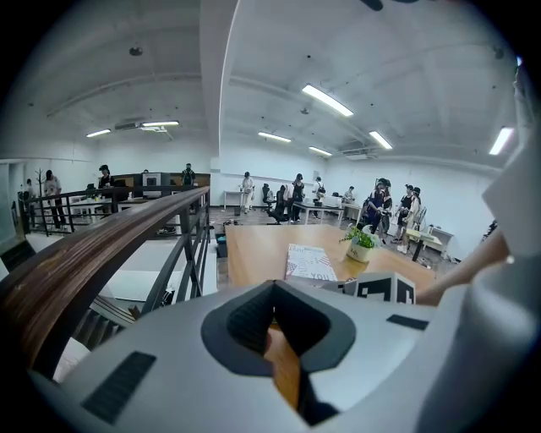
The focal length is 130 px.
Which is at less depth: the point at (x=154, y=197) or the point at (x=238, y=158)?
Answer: point at (x=154, y=197)
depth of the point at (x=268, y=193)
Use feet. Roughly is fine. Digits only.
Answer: 18
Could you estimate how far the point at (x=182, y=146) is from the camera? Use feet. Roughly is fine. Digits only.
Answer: 13
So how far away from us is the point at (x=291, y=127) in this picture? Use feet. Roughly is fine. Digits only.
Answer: 13
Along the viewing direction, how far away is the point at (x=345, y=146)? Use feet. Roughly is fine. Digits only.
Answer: 15
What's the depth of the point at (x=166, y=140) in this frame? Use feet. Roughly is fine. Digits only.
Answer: 12
